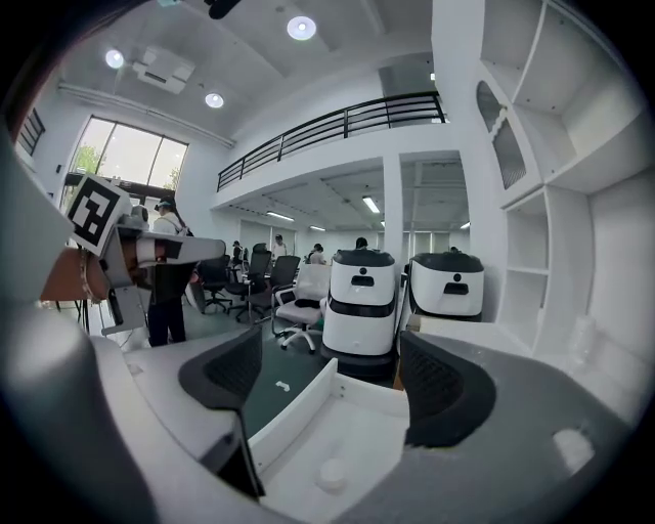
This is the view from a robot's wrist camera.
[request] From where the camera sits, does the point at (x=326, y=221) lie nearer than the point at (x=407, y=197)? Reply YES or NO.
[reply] NO
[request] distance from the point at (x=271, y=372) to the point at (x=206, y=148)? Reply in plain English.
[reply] ~6.14 m
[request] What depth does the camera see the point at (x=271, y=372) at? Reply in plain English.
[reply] The point at (x=271, y=372) sits about 1.08 m away.
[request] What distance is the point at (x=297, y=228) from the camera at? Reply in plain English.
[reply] The depth is 6.14 m.
